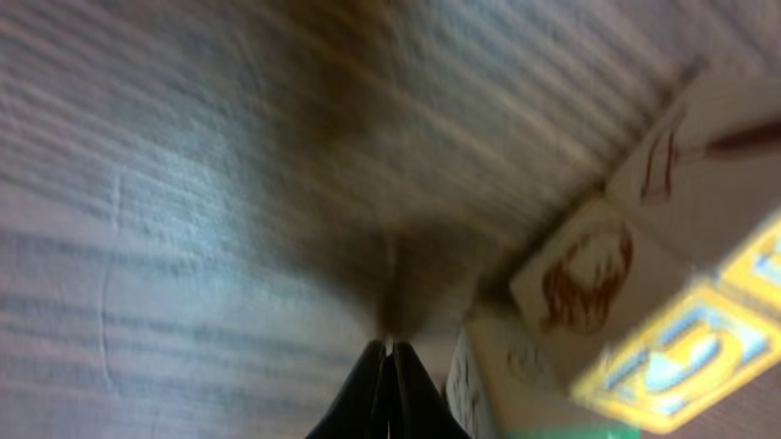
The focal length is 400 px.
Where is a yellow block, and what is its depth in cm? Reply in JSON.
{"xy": [705, 345], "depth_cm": 6.6}
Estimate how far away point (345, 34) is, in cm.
6.4
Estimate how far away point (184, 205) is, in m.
0.077
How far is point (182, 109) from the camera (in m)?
0.067
